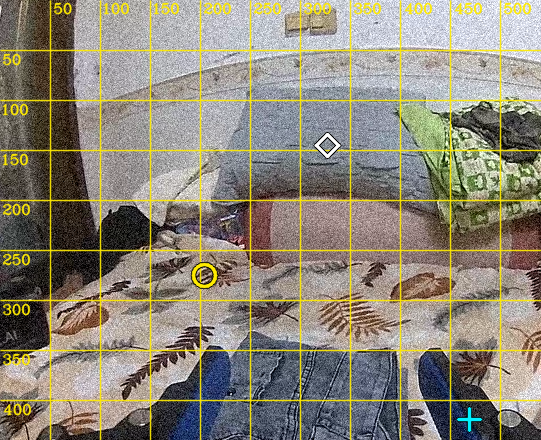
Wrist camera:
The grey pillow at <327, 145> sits 816 millimeters from the camera.
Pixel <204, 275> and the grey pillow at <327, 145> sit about 442 millimeters from each other.
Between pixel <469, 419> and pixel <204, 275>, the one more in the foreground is pixel <469, 419>.
